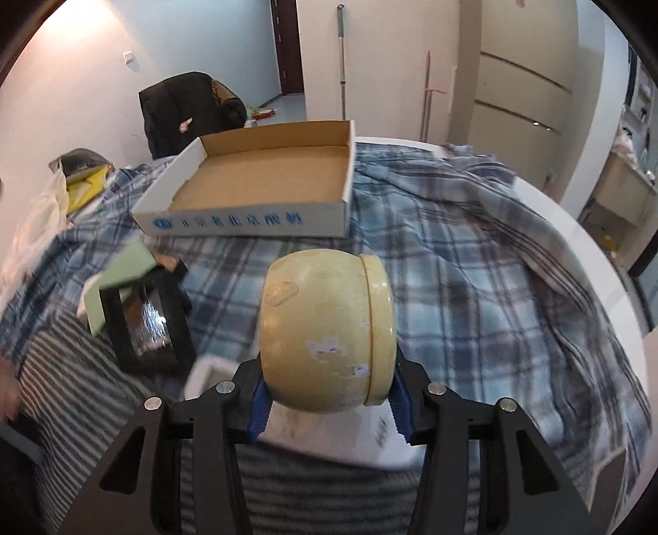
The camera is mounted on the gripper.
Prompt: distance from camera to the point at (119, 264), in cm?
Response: I'd say 18.9 cm.

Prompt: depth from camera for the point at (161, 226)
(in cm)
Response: I'd say 22.4 cm.

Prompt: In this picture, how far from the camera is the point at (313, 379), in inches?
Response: I'd say 3.1 in.

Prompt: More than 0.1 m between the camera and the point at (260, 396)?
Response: no

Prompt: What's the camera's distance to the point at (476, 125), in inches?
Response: That's 34.0 in.

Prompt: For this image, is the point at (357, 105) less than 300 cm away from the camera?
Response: yes

